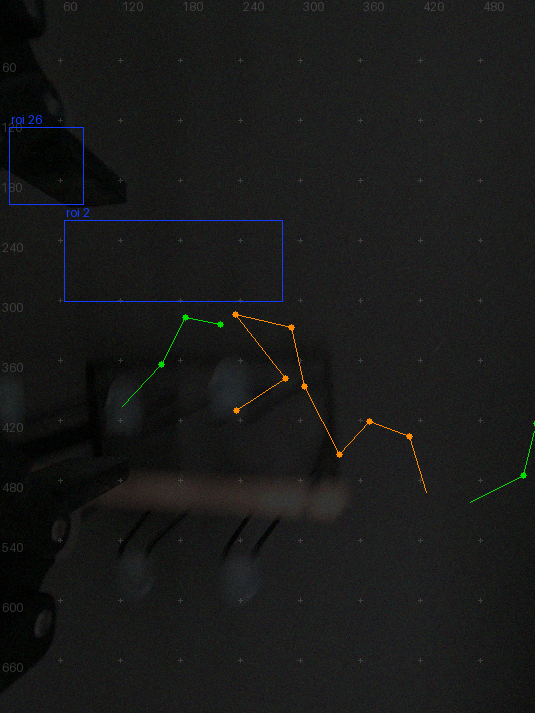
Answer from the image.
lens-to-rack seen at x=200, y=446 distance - 40.0 centimeters
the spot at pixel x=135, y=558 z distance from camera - 41.4 centimeters
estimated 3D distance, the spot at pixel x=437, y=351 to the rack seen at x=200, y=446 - 22.5 centimeters
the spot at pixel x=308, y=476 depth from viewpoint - 38.3 centimeters
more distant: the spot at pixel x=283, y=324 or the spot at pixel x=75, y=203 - The spot at pixel x=283, y=324
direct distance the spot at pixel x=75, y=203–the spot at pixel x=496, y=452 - 35.3 centimeters
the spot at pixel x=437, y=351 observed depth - 35.7 centimeters
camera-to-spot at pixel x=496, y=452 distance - 35.3 centimeters
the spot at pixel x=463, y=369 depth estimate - 35.4 centimeters
